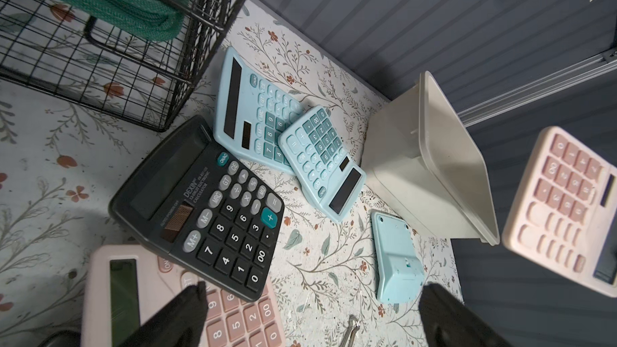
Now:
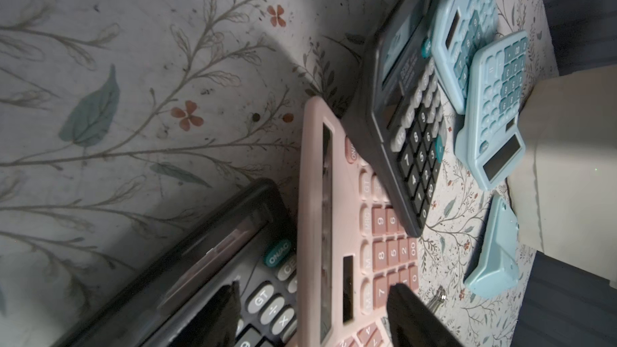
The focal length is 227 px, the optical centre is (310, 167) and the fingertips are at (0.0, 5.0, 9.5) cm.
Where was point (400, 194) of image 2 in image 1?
[212, 277]
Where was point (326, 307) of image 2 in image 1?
out of view
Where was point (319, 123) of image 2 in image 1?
[101, 264]
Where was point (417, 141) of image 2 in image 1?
[224, 229]
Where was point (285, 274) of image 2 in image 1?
out of view
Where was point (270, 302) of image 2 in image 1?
out of view
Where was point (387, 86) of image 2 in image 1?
[159, 213]
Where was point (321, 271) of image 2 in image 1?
out of view
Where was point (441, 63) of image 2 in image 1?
[248, 158]
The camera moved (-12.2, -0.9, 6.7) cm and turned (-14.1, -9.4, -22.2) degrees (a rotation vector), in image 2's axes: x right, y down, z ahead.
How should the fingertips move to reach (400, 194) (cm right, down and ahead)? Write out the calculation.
Same point in image 1: (212, 277)
Lens distortion: small
Corrected for the turn = (212, 277) rotated by (14.1, 9.4, 22.2) degrees = (238, 179)
Parallax in x = 238 - 400 = -162 px
Pixels from centre = 238 - 310 = -72 px
Depth = (focal length * move right - pixels from centre * move ahead) / parallax = (227 * (-12.2) - (-72) * 6.7) / (-162) = (-2769.4 - (-482.4)) / (-162) = -2287 / (-162) = 14.1 cm
Right of the camera = (x - centre x) * depth / focal length = (400 - 310) * 14.1 / 227 = 5.6 cm
Down from the camera = (y - centre y) * depth / focal length = (194 - 167) * 14.1 / 227 = 1.7 cm
Offset = (right, down, depth) - fingertips = (5.6, 1.7, 14.1) - (0.0, 5.0, 9.5) = (5.6, -3.3, 4.6) cm
Between the fingers? no
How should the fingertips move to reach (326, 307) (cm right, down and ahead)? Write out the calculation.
Same point in image 1: out of view, so can't triangulate
Estimated depth ~ 10.8 cm
Right of the camera ~ 0.8 cm
Down from the camera ~ 6.3 cm
Offset = (right, down, depth) - fingertips = (0.8, 6.3, 10.8) - (0.0, 5.0, 9.5) = (0.8, 1.3, 1.3) cm
Between the fingers? maybe
